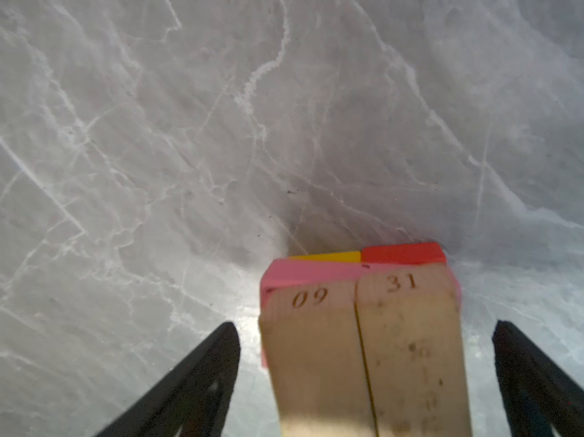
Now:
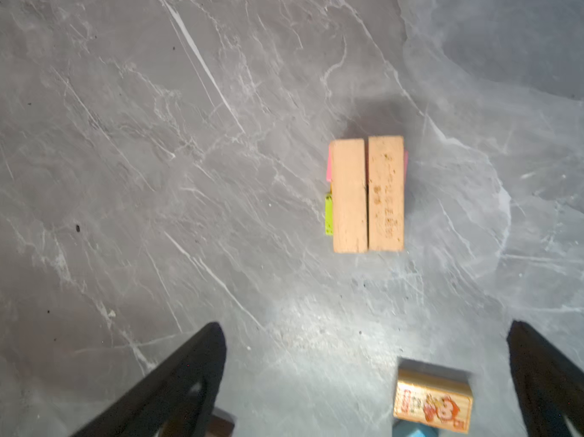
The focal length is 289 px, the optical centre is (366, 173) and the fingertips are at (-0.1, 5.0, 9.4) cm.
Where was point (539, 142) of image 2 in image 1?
out of view
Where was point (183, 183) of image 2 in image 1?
out of view
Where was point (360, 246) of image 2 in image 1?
out of view
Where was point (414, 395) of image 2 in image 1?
out of view
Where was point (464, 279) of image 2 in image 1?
out of view
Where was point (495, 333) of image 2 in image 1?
out of view
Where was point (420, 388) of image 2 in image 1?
out of view
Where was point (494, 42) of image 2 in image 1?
out of view
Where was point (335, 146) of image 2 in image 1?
[279, 332]
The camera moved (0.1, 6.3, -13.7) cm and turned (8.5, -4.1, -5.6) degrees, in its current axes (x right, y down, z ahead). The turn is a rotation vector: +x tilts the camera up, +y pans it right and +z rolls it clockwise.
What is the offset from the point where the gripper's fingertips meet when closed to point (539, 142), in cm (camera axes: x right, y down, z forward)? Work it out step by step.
Same point in image 1: out of view, so can't triangulate
Estimated depth ≈ 23.3 cm
Right of the camera ≈ 14.0 cm
Down from the camera ≈ -2.3 cm
Offset = (right, down, depth) - fingertips = (14.0, -2.3, 23.3) - (-0.1, 5.0, 9.4) = (14.1, -7.3, 13.9) cm
Would closing now pinch that exact spot? no
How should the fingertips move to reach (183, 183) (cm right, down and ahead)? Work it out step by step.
Same point in image 1: out of view, so can't triangulate
Estimated depth ≈ 26.3 cm
Right of the camera = (x - centre x) · depth / focal length = (183 - 366) · 26.3 / 289 = -16.7 cm
Down from the camera = (y - centre y) · depth / focal length = (183 - 173) · 26.3 / 289 = 0.9 cm
Offset = (right, down, depth) - fingertips = (-16.7, 0.9, 26.3) - (-0.1, 5.0, 9.4) = (-16.6, -4.1, 16.9) cm
Would closing now pinch that exact spot? no
